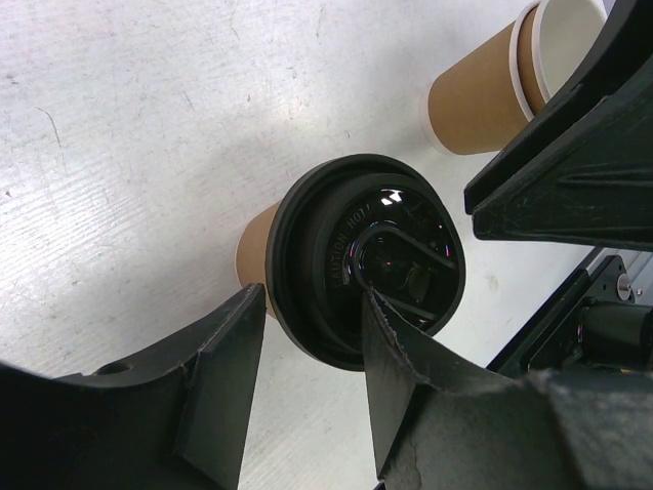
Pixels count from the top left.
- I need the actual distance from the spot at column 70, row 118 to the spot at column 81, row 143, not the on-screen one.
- 0.013 m.
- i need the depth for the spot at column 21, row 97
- 0.188 m.
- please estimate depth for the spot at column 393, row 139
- 0.298 m.
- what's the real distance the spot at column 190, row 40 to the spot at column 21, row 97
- 0.091 m.
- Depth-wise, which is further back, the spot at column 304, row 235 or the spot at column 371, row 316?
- The spot at column 304, row 235.
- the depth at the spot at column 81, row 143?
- 0.199 m.
